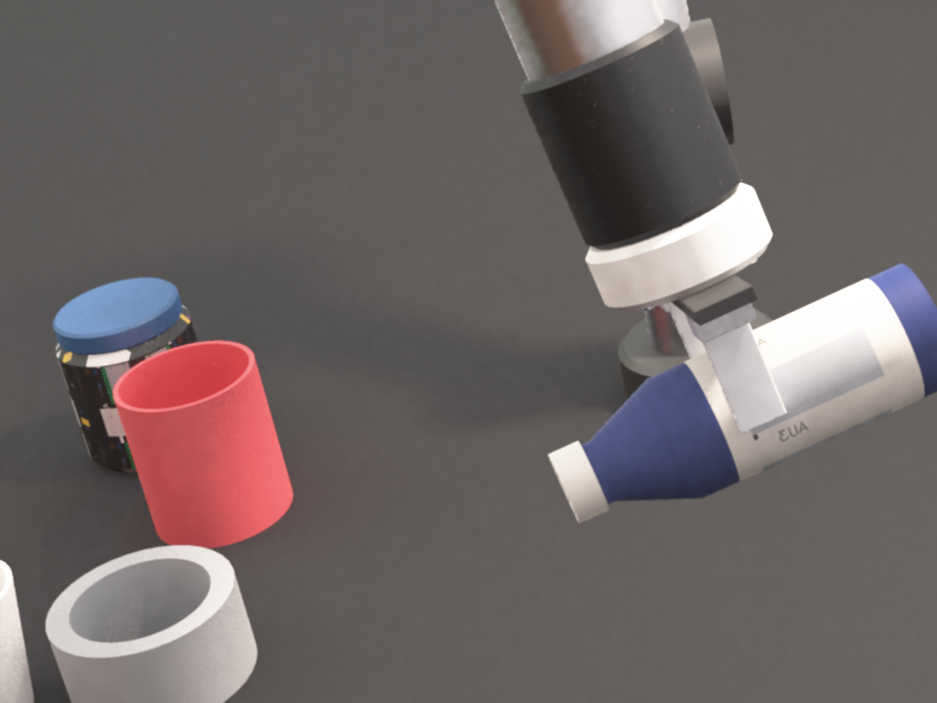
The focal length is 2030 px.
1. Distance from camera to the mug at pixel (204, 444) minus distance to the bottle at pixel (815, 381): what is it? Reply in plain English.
My estimate is 377 mm.
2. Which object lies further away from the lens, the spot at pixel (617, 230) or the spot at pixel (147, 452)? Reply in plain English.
The spot at pixel (147, 452).
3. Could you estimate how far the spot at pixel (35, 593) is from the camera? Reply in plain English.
It's about 1180 mm away.
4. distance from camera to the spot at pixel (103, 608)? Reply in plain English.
Looks like 1087 mm.
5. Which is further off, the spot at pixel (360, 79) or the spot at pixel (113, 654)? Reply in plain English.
The spot at pixel (360, 79), by depth.
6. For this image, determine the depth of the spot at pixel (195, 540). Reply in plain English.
About 1184 mm.
